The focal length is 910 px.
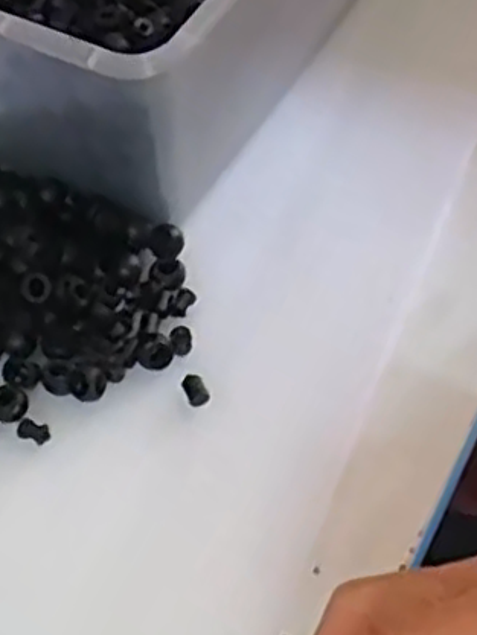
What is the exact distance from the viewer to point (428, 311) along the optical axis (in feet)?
1.479

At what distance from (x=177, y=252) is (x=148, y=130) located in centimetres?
8.1

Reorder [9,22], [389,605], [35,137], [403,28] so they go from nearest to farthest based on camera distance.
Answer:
[389,605], [9,22], [35,137], [403,28]

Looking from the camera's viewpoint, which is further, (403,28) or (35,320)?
(403,28)

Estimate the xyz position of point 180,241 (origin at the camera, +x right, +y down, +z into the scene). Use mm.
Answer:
(-29, -38, 453)

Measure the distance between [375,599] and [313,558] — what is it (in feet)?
0.355

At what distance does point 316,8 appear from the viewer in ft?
1.989

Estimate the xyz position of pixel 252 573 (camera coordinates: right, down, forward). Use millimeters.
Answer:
(5, 108, 384)

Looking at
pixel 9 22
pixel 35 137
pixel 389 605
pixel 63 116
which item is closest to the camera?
pixel 389 605

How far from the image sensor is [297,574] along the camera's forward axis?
0.384 meters

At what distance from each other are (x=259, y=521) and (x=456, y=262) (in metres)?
0.167

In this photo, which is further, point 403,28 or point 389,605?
point 403,28

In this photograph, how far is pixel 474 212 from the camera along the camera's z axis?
1.570 ft

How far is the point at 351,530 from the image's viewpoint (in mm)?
394

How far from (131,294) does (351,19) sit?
27.9 centimetres

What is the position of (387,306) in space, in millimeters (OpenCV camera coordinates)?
(71, -5, 450)

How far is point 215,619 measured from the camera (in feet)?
1.225

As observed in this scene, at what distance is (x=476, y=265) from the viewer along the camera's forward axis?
0.466 m

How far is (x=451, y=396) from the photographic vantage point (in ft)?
1.409

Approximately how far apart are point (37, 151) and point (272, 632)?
25.8cm

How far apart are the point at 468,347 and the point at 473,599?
20.0 centimetres

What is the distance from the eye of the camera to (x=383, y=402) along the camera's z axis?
42.7 cm

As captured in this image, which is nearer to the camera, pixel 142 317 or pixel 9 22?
pixel 9 22
